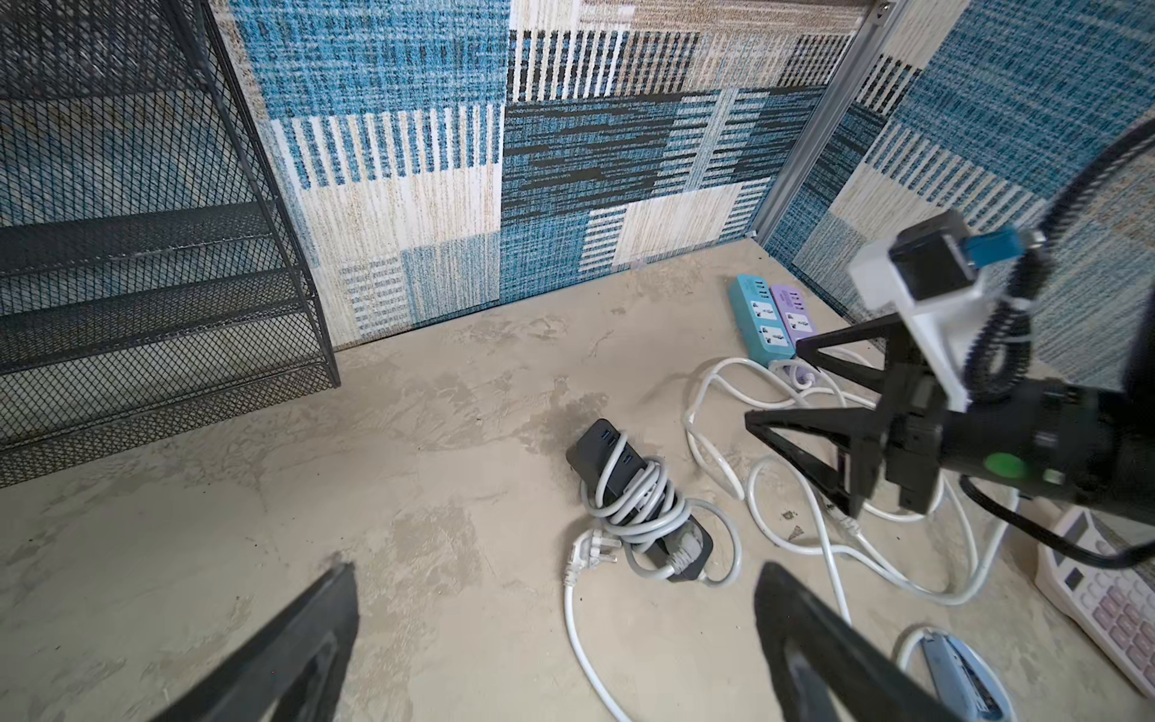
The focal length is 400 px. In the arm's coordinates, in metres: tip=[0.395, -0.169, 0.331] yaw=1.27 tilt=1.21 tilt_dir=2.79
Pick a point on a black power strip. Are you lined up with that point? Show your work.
Black power strip: pixel (587, 455)
Where the gripper would land if lowered vertically: (508, 693)
Gap right in the image ≈ 0.061 m
Gap up in the image ≈ 0.170 m
Image right, in the arm's axes = (cos(yaw), sin(yaw)) = (cos(1.27), sin(1.27)) = (0.296, 0.955)
Image up, in the arm's axes = (-sin(yaw), cos(yaw)) = (-0.955, 0.296)
Move = gap right · image right + gap up · image up = 0.061 · (0.296, 0.955) + 0.170 · (-0.955, 0.296) = (-0.144, 0.109) m
Target = tip + move = (0.395, -0.169) + (-0.144, 0.109) = (0.251, -0.060) m
Length of the move = √((-0.144)² + 0.109²) = 0.181 m
Lined up (within 0.02 m)? 0.181 ≥ 0.02, so no
